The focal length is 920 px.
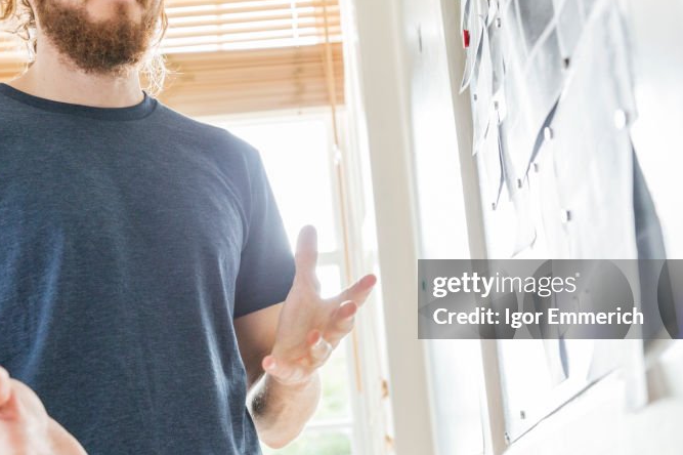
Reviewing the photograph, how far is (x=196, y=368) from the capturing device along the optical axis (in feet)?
3.59

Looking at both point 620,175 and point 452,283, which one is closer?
point 620,175

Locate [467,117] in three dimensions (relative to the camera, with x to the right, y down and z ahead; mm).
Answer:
(165, -144, 1201)

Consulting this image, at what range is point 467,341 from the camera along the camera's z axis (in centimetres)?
134

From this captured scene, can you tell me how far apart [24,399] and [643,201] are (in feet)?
1.51

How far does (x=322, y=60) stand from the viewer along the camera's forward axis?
2.46m

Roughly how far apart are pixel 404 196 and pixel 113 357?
121 cm

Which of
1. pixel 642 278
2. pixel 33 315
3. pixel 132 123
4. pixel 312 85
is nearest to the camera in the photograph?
pixel 642 278

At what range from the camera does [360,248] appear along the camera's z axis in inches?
95.8

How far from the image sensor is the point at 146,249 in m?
1.13

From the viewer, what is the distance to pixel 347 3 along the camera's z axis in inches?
95.1

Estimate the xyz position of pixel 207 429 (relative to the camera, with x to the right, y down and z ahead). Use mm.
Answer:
(-156, 234, 1073)

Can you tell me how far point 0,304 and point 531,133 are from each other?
621mm

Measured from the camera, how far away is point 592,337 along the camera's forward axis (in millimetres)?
699

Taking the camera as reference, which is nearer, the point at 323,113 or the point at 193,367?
the point at 193,367

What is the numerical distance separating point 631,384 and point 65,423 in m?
0.65

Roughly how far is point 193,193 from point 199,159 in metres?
0.07

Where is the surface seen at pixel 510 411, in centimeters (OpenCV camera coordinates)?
(19, 21, 107)

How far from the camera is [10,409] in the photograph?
668 mm

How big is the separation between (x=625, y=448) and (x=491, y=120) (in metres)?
0.45

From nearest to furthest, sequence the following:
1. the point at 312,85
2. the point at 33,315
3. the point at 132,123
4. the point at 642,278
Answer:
the point at 642,278 < the point at 33,315 < the point at 132,123 < the point at 312,85

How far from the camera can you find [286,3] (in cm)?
247

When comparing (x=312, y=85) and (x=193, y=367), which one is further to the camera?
(x=312, y=85)
